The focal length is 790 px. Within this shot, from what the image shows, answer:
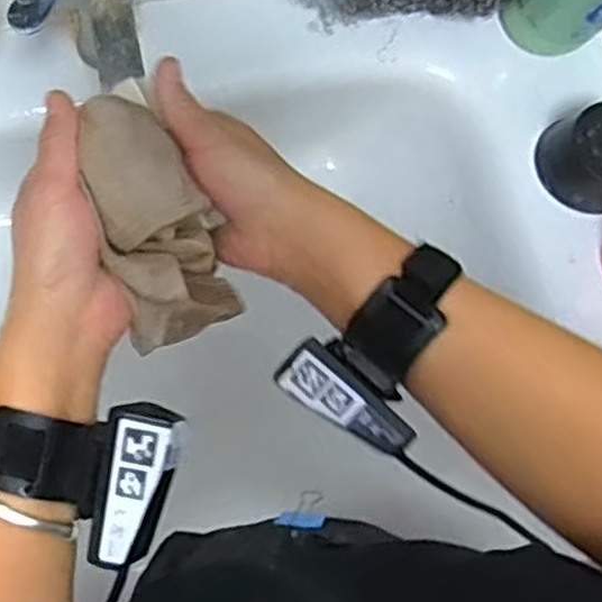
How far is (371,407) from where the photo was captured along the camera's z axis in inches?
16.25

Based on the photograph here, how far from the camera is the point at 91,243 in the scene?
0.361m

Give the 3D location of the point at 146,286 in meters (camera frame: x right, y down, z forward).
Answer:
(-0.076, -0.007, 0.381)

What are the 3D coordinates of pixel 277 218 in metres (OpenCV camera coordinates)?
(-0.013, -0.043, 0.409)

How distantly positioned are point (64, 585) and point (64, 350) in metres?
0.102

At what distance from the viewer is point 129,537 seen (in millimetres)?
352

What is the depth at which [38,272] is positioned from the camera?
34.6 cm

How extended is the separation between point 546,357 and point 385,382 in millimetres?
72

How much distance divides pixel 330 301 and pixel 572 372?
0.358ft

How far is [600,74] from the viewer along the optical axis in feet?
2.299

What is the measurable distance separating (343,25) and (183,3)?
0.132 m

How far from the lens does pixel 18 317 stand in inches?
13.79

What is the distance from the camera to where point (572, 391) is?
0.383m

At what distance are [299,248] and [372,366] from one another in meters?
0.068

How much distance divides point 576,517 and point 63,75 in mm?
458

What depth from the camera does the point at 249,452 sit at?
2.221 feet

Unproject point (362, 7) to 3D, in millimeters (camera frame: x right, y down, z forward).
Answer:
(48, -238, 640)

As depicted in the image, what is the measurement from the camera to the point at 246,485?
0.681m
